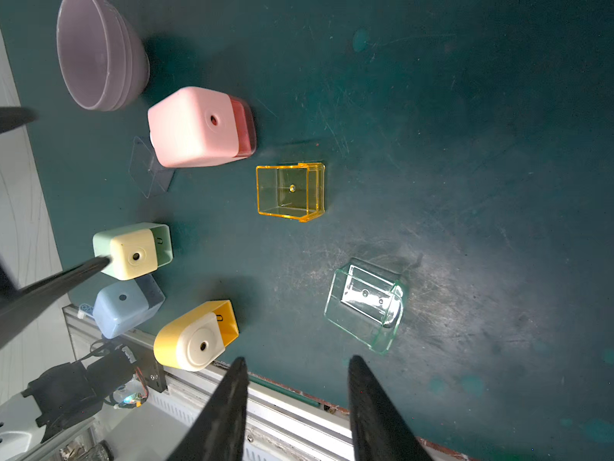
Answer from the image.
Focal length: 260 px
> Find the real distance, not the image one, between the spot at pixel column 283, row 376 and the spot at pixel column 118, row 240. [cm] A rough figure will do. Reply in plain English.
Measured in 3D, the distance from the spot at pixel column 283, row 376 to the spot at pixel column 118, row 240 is 26 centimeters.
> I'd like the distance from the camera to the spot at pixel column 474, row 209. [cm] A rough figure will do. Reply in plain English.
From the lens, the spot at pixel column 474, row 209 is about 20 centimeters away.
> Tell me the distance from the camera to the spot at pixel column 398, row 210. [cm] A rough figure will do. Reply in plain English.
The z-distance from the camera to the spot at pixel column 398, row 210 is 22 centimeters.
> I need to know which of the spot at pixel column 552, row 230 and the spot at pixel column 185, row 140 is farther from the camera. Reply in plain English.
For the spot at pixel column 552, row 230 versus the spot at pixel column 185, row 140, the deeper object is the spot at pixel column 185, row 140.
> What's the depth to the spot at pixel column 283, row 376, in cm? A rough figure will do. Reply in plain English.
Relative to the camera, the spot at pixel column 283, row 376 sits at a depth of 32 centimeters.
> how far apart the spot at pixel column 398, row 210 and the spot at pixel column 474, row 209
[cm] A rough figure will do. Reply in plain English.
Between the spot at pixel column 398, row 210 and the spot at pixel column 474, row 209, the distance is 5 centimeters.
